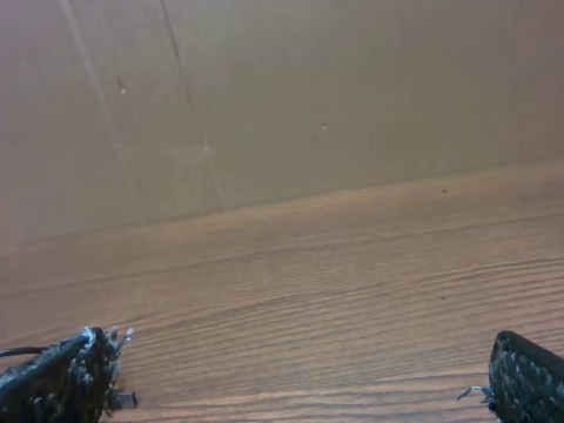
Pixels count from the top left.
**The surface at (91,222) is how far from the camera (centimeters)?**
69.1

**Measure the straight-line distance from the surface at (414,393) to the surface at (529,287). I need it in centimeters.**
16.3

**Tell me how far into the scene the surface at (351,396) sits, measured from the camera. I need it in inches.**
11.2

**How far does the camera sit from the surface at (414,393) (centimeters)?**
27.5

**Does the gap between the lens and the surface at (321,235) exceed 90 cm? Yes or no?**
no

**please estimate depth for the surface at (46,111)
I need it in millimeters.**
612

